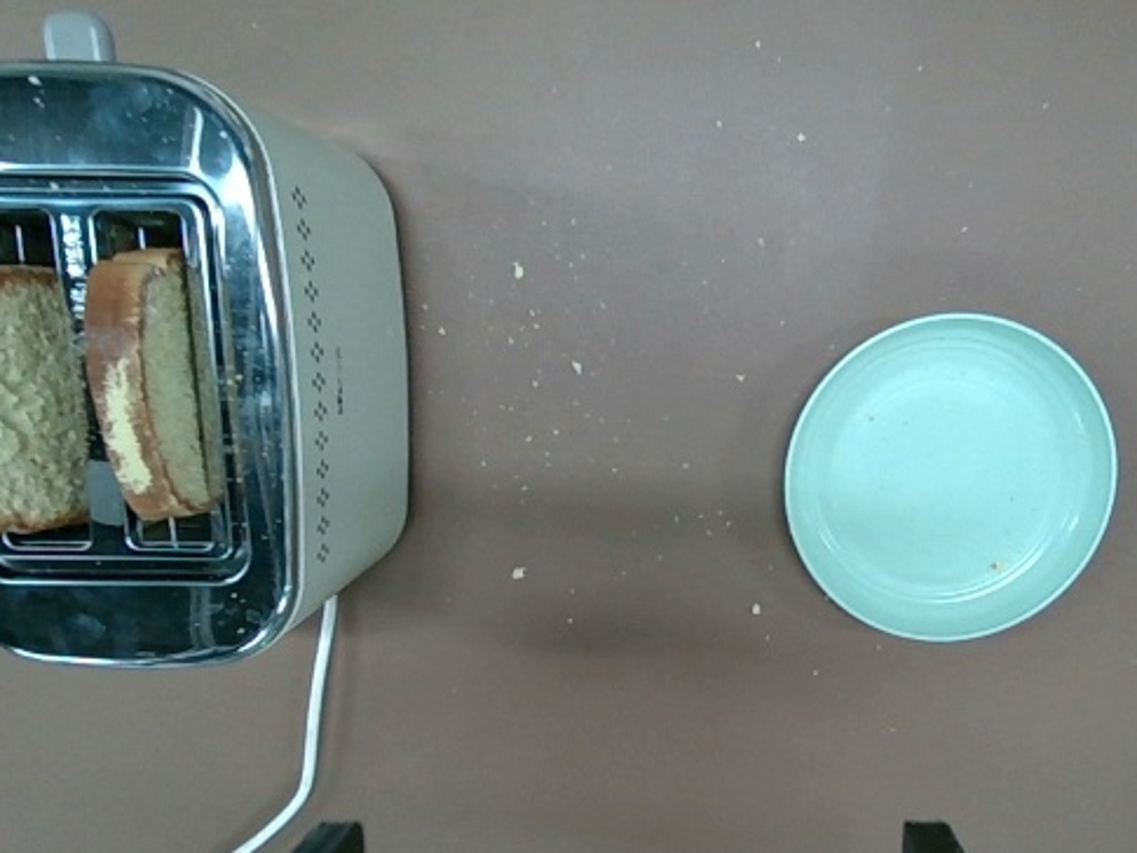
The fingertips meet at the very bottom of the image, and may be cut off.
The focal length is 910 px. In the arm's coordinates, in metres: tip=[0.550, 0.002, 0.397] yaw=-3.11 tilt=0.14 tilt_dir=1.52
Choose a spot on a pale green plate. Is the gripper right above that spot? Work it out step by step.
Pale green plate: pixel (950, 476)
Spot straight below the gripper: (684, 451)
Gap right in the image ≈ 0.162 m
Gap up in the image ≈ -0.019 m
Image right, in the arm's axes = (cos(yaw), sin(yaw)) = (cos(-3.11), sin(-3.11)) = (-1.000, -0.032)
Image up, in the arm's axes = (-sin(yaw), cos(yaw)) = (0.032, -1.000)
Move = gap right × image right + gap up × image up = 0.162 × (-1.000, -0.032) + (-0.019) × (0.032, -1.000) = (-0.163, 0.014) m
New position = tip + move = (0.550, 0.002) + (-0.163, 0.014) = (0.387, 0.016) m
Distance to move = √((-0.163)² + 0.014²) = 0.164 m
Lined up (within 0.02 m)? 0.164 ≥ 0.02, so no
